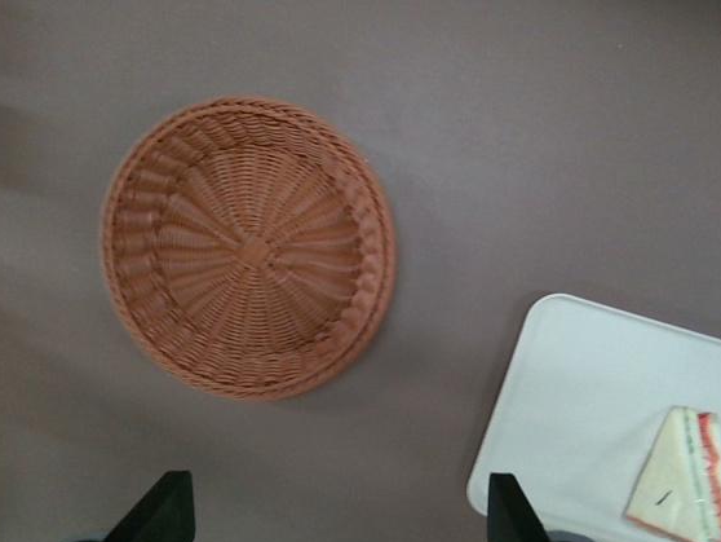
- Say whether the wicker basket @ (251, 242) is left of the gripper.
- yes
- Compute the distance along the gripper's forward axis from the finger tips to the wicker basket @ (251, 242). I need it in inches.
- ~14.8 inches
